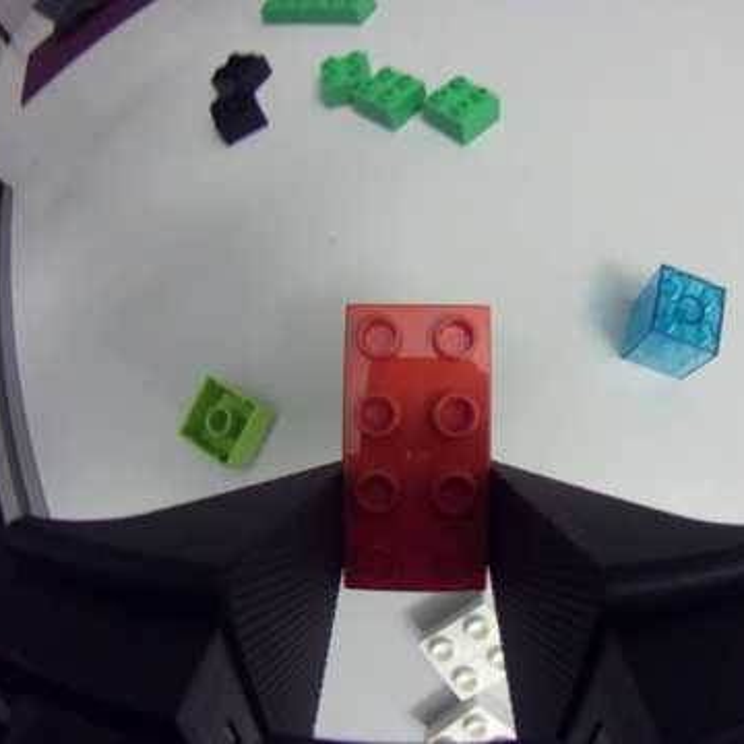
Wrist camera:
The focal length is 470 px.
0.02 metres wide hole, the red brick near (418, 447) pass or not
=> No.
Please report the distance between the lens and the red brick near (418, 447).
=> The red brick near (418, 447) sits about 9.6 centimetres away.
